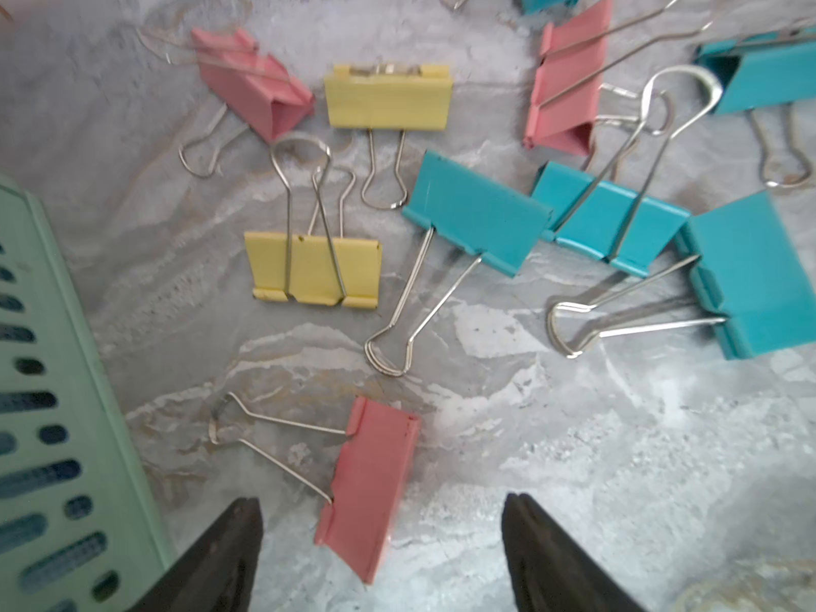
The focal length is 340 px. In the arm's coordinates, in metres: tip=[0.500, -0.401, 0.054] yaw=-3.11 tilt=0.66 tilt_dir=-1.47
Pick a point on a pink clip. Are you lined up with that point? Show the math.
Pink clip: pixel (366, 477)
Spot straight below the gripper: (384, 485)
Gap right in the picture ≈ -0.006 m
Gap up in the picture ≈ 0.002 m
Picture right, in the arm's axes = (cos(yaw), sin(yaw)) = (cos(-3.11), sin(-3.11)) = (-1.000, -0.032)
Picture up, in the arm's axes = (-sin(yaw), cos(yaw)) = (0.032, -1.000)
Move = gap right × picture right + gap up × picture up = -0.006 × (-1.000, -0.032) + 0.002 × (0.032, -1.000) = (0.006, -0.002) m
New position = tip + move = (0.500, -0.401) + (0.006, -0.002) = (0.506, -0.403) m
Distance to move = √(0.006² + (-0.002)²) = 0.006 m
Lined up (within 0.02 m)? 0.006 < 0.02, so yes
